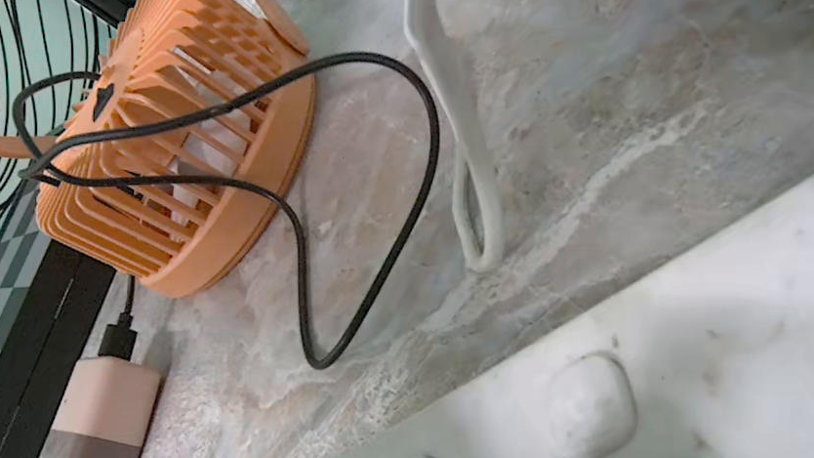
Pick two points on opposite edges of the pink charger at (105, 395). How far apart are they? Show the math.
Real size ≈ 4.2 cm
Endpoints: (69, 381), (154, 414)
Size in pixels = √((154 − 69)² + (414 − 381)²) = 91 px
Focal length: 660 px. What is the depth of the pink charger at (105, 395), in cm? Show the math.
Depth = focal length × real size / size in pixels = 660 × 4.2 / 91 = 30.5 cm
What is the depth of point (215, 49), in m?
0.274
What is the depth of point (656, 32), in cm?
17.7
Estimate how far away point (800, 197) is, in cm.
10.3
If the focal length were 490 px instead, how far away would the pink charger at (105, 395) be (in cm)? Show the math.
Depth = focal length × real size / size in pixels = 490 × 4.2 / 91 = 22.6 cm
